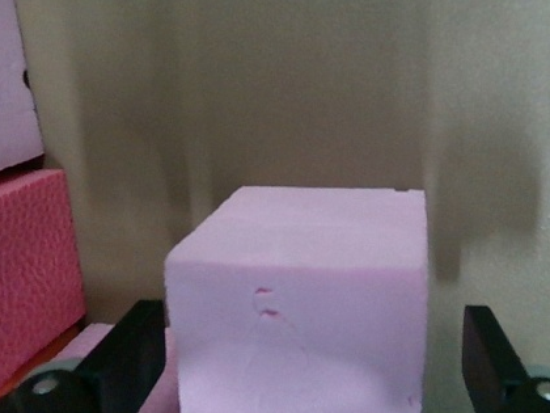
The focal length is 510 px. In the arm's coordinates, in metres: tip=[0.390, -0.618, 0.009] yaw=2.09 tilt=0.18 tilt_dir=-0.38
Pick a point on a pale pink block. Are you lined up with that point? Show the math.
Pale pink block: pixel (305, 317)
Spot straight below the gripper: (315, 331)
Gap right in the image ≈ 0.008 m
Gap up in the image ≈ 0.030 m
Image right, in the arm's axes = (cos(yaw), sin(yaw)) = (cos(2.09), sin(2.09)) = (-0.496, 0.868)
Image up, in the arm's axes = (-sin(yaw), cos(yaw)) = (-0.868, -0.496)
Move = gap right × image right + gap up × image up = 0.008 × (-0.496, 0.868) + 0.030 × (-0.868, -0.496) = (-0.030, -0.008) m
Goal = tip + move = (0.390, -0.618) + (-0.030, -0.008) = (0.360, -0.626) m
Distance to move = √((-0.030)² + (-0.008)²) = 0.031 m
Lined up (within 0.02 m)? 0.031 ≥ 0.02, so no
